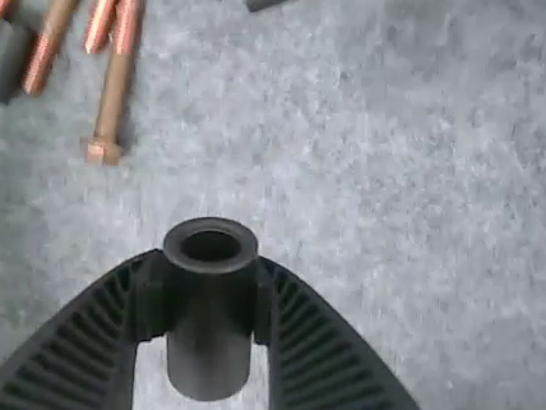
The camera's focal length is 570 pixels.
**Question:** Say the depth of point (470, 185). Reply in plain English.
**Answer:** The depth of point (470, 185) is 240 mm.

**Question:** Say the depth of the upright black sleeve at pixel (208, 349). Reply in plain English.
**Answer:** The depth of the upright black sleeve at pixel (208, 349) is 123 mm.

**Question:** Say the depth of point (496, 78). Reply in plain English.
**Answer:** The depth of point (496, 78) is 231 mm.

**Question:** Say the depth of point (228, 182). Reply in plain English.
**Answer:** The depth of point (228, 182) is 249 mm.

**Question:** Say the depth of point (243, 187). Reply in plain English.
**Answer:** The depth of point (243, 187) is 248 mm.

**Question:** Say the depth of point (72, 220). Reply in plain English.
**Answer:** The depth of point (72, 220) is 258 mm.

